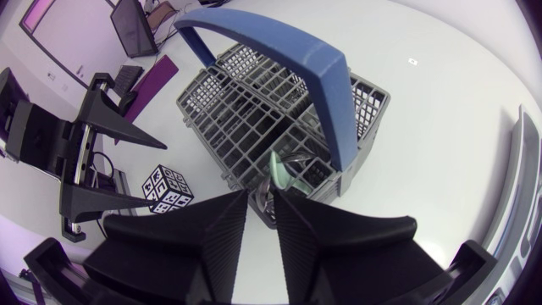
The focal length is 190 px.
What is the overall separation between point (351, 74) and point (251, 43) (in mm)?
120

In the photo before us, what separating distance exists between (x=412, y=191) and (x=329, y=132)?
0.655ft

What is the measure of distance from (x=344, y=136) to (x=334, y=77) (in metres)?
0.040

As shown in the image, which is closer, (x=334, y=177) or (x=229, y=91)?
(x=334, y=177)

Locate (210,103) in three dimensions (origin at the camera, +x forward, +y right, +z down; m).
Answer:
(0.218, -0.062, -0.046)

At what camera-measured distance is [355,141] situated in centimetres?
10.9

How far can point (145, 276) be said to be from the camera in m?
0.028

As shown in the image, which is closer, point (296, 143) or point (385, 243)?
point (385, 243)

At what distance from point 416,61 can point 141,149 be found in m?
0.673

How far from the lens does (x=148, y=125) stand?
0.476 m

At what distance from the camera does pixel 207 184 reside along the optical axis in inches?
12.36

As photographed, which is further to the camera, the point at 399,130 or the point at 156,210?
the point at 156,210

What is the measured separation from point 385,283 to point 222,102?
20.7 cm

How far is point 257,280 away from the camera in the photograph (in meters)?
0.215

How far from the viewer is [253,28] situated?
77 mm

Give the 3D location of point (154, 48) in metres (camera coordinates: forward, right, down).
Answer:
(0.700, -0.495, -0.428)

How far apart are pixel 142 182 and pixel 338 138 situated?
1.465 feet

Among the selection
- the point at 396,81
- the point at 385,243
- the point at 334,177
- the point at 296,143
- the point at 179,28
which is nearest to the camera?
the point at 385,243

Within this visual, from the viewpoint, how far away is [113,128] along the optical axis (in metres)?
0.119

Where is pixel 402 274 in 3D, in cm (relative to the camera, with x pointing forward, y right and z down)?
(2.7, 3.1, 3.0)

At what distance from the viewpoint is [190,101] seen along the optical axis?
0.238 m

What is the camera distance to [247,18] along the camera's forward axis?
0.270 feet

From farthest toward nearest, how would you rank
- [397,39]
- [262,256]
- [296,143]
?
1. [397,39]
2. [262,256]
3. [296,143]
